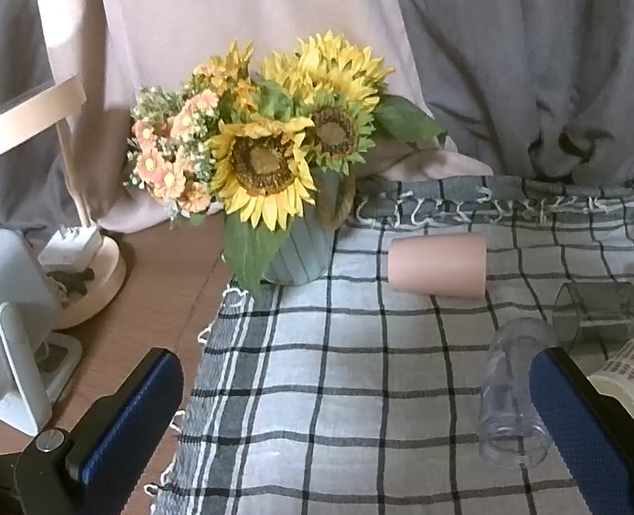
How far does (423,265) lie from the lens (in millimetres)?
398

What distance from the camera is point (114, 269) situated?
50.5 centimetres

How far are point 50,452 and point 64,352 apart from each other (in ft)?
1.455

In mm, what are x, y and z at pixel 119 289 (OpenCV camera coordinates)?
(-262, 45, 518)

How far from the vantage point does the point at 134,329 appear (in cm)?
46.8

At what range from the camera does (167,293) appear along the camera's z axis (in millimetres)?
504

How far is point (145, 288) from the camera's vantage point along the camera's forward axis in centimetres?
51.6

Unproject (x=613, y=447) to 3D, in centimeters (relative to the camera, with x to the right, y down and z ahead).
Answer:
(5.2, 3.6, 5.7)

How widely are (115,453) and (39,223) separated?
680 mm

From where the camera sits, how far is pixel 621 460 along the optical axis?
5.4 cm

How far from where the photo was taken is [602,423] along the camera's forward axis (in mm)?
63

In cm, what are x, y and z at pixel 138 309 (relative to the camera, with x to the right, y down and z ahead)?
(-22.2, 6.6, 49.2)

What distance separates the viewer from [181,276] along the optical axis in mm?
518

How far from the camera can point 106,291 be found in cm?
49.4
